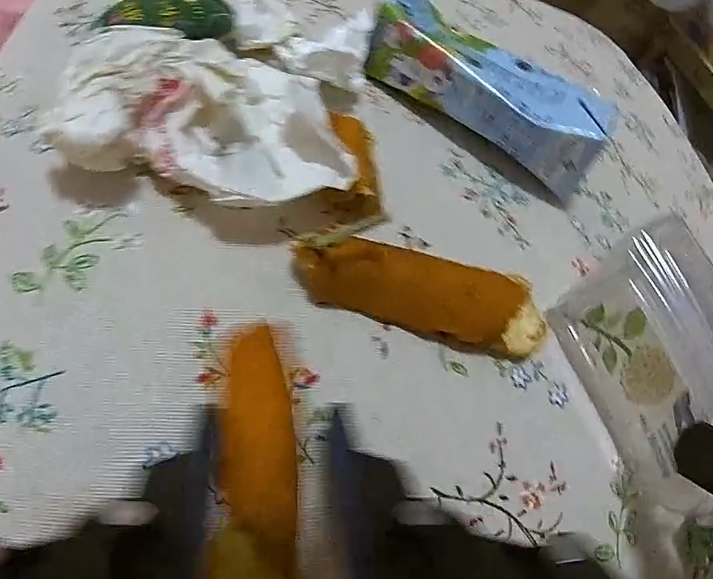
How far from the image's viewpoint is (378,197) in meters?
0.180

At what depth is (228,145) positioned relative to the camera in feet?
0.492

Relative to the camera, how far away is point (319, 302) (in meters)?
0.157

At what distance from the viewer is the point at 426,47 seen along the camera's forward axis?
0.670ft

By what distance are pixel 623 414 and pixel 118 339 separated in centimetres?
18.0

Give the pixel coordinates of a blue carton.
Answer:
(493,105)

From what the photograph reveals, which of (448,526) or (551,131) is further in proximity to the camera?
(551,131)

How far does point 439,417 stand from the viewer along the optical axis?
0.150 m

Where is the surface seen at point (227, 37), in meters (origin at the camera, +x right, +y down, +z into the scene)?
(-0.054, -0.116, 0.198)

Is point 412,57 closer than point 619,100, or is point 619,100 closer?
point 412,57

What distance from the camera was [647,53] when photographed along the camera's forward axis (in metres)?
0.842

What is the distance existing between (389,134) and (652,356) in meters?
0.145

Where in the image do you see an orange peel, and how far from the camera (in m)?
(258,440), 0.110 m

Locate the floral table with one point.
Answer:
[78, 352]

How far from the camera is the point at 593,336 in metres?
0.176

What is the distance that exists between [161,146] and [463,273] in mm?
107

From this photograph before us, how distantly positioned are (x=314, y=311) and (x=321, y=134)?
0.195 ft

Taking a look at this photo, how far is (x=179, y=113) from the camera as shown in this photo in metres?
0.147

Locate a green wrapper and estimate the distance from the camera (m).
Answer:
(166, 9), 0.181 m

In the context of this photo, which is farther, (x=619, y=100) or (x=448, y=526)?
(x=619, y=100)

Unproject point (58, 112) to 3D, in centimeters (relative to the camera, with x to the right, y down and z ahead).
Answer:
(-9.1, -5.7, 12.7)
